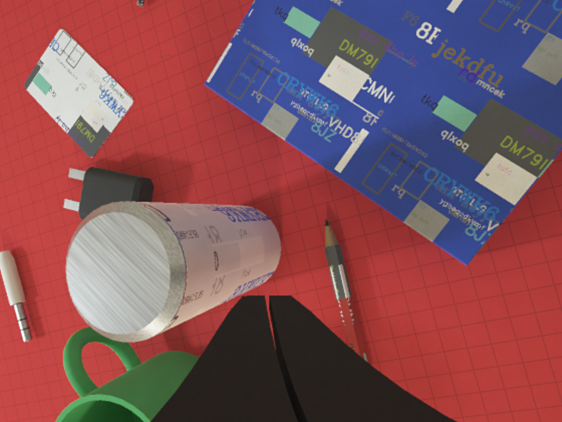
**Question:** I'm wondering how far the charger located at x=107, y=189 is from the box located at x=422, y=78. (Unit: centimeters)
**Answer:** 20.1 centimeters

**Question:** how much behind the box located at x=422, y=78 is the plug located at x=14, y=291
(Unit: centimeters)
**Answer:** 9.9 centimeters

**Question:** Would you say the pencil located at x=342, y=292 is behind the card located at x=77, y=92, depth-wise, from the camera's view? Yes or no?
**Answer:** no

